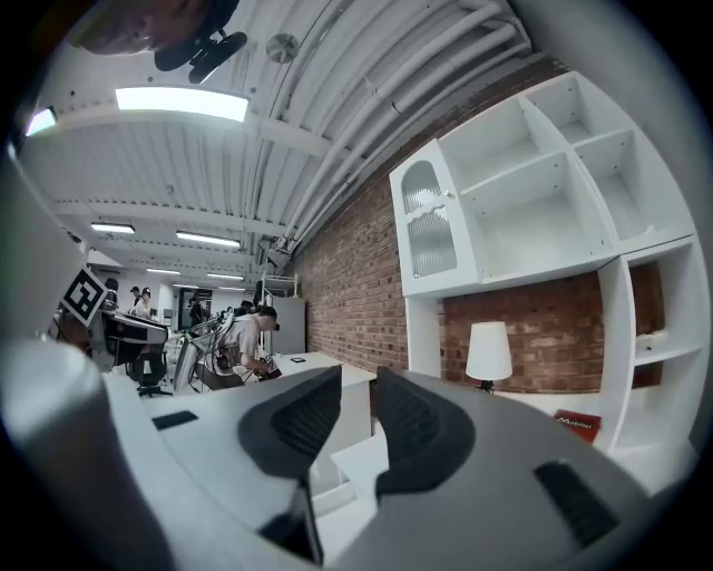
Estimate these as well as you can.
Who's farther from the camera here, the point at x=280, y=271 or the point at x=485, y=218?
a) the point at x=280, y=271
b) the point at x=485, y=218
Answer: a)
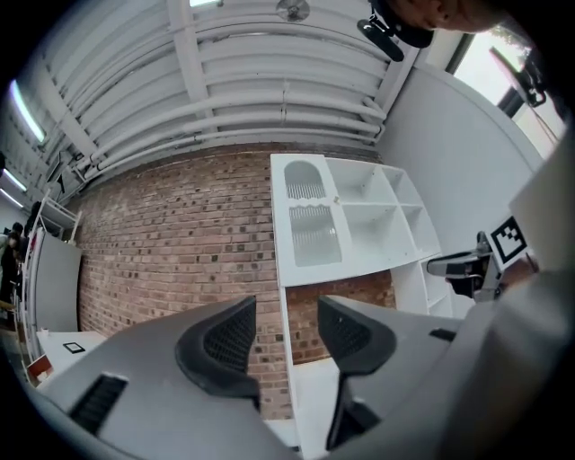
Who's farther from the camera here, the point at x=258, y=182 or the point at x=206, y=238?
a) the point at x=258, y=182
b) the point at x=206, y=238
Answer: a)
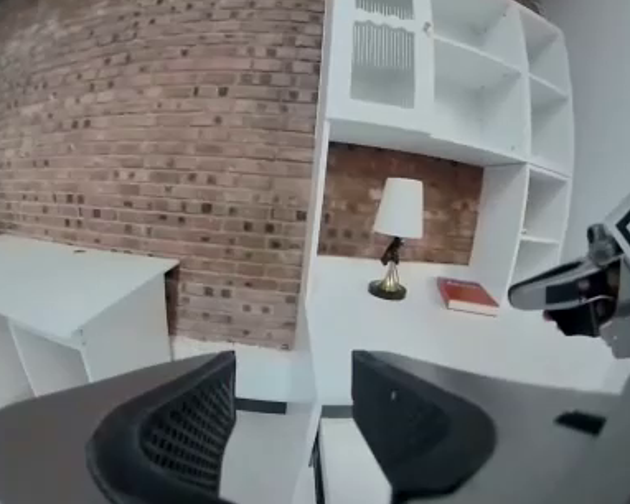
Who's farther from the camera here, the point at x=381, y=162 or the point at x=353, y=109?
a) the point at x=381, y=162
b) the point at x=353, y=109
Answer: a)
